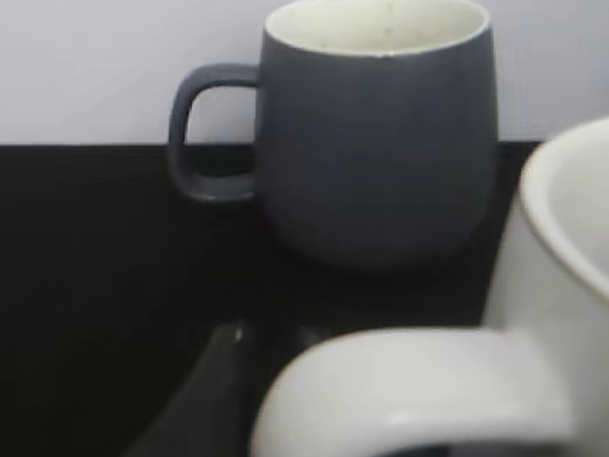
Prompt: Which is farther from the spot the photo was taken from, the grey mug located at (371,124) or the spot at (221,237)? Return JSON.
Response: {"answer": "spot at (221,237)"}

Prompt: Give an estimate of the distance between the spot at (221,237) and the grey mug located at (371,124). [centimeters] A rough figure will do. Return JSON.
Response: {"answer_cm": 8}

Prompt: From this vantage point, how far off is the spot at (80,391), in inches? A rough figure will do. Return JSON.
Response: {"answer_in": 8}

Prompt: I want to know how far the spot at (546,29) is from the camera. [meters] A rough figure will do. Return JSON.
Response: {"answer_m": 0.32}

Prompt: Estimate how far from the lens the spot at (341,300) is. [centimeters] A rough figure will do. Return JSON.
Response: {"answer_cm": 24}

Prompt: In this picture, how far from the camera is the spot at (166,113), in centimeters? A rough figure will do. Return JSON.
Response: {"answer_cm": 35}

